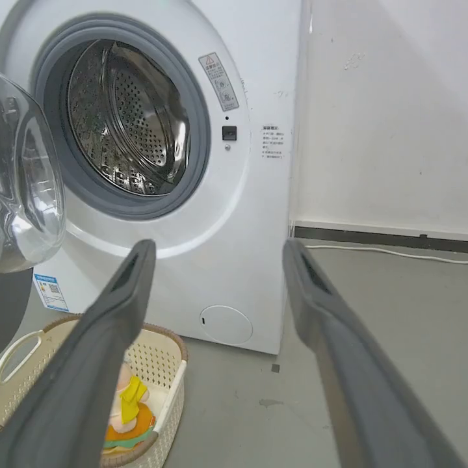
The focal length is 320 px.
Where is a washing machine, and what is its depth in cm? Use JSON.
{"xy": [199, 168], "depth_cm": 52.9}
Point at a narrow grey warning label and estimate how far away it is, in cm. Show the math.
Location: (210, 62)
Edges: (207, 54), (232, 108)
Apparent span = √((232 − 207)² + (108 − 54)²) = 60 px
True span ≈ 8.1 cm
Depth = focal length × true span ÷ apparent span = 320 × 8.1 ÷ 60 = 43.2 cm
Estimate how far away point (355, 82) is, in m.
0.848
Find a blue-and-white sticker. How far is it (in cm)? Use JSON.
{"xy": [48, 288], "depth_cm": 78.3}
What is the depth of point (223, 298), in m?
0.629
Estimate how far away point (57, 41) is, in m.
0.500
